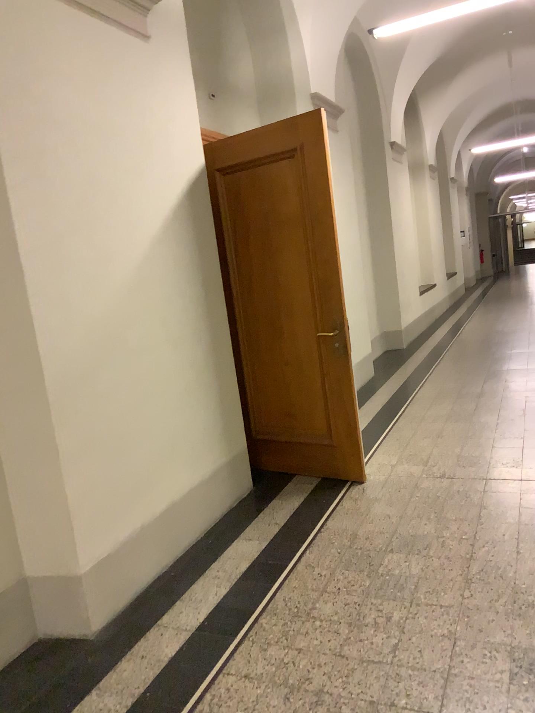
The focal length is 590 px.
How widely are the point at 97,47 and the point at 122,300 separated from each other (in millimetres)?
1218

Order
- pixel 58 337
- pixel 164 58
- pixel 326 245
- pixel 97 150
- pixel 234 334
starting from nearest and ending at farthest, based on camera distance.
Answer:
pixel 58 337 → pixel 97 150 → pixel 164 58 → pixel 326 245 → pixel 234 334

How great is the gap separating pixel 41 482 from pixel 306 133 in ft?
8.24

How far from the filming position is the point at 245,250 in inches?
162

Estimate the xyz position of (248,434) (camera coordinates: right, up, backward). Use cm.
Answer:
(-13, -62, -427)

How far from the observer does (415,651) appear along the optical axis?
7.19 ft

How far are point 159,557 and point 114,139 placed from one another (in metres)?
2.11

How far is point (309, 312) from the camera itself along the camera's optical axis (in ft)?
12.7

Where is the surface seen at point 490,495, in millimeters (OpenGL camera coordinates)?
(1284, -843, -3395)

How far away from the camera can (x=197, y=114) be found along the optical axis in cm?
377

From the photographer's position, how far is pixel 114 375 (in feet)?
9.26

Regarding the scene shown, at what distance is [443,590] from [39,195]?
238 centimetres

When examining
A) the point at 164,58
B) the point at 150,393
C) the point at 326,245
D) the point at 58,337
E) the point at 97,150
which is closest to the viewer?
the point at 58,337

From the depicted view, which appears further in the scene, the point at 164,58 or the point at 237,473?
the point at 237,473

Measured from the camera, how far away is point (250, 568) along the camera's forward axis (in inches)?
116

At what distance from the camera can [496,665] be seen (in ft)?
6.81

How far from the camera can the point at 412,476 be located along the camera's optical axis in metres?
3.85

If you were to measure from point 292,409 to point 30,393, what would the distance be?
6.68 ft

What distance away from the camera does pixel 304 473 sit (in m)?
4.14

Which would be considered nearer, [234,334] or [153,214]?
[153,214]

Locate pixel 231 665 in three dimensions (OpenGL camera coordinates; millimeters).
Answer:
(-132, -1202, -2246)

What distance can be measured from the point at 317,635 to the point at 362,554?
650mm
